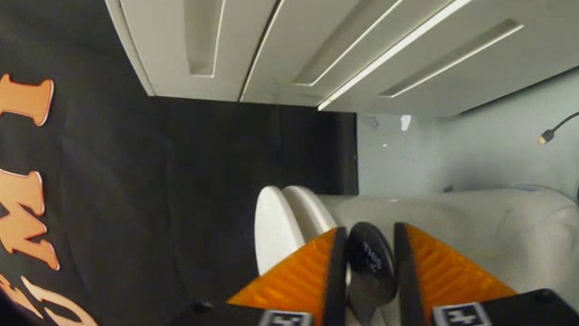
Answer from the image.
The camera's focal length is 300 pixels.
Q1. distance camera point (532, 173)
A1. 35.9 cm

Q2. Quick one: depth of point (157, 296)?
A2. 86.9 cm

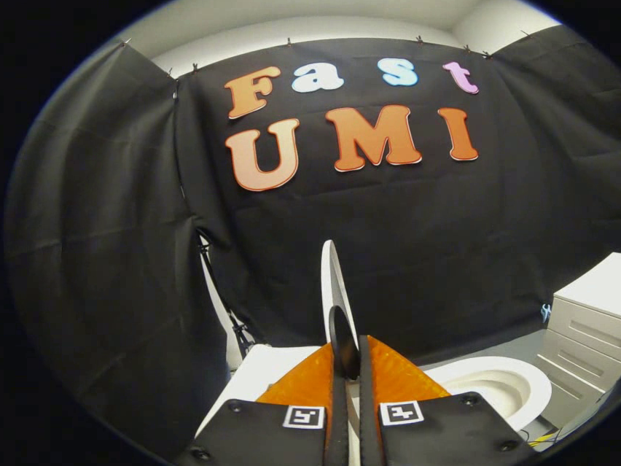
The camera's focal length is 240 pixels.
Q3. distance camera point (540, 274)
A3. 84.5 cm

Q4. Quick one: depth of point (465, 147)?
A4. 88.4 cm

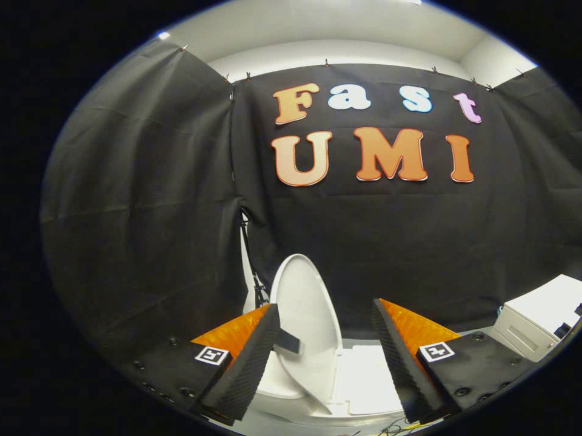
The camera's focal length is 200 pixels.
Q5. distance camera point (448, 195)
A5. 80.7 cm

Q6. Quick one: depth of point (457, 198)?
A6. 79.0 cm

